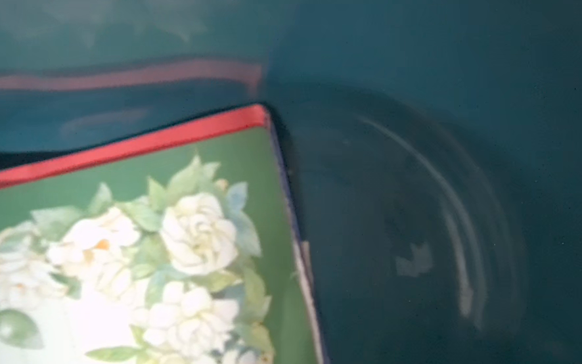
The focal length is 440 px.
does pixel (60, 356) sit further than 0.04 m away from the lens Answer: yes
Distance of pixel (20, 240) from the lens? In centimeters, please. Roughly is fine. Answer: 10 cm or so.
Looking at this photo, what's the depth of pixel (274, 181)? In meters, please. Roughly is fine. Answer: 0.10 m, roughly.
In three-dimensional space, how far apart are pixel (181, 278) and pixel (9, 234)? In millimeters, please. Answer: 38 mm or so.
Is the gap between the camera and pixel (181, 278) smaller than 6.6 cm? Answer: no
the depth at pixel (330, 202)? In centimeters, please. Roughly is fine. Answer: Its depth is about 10 cm.
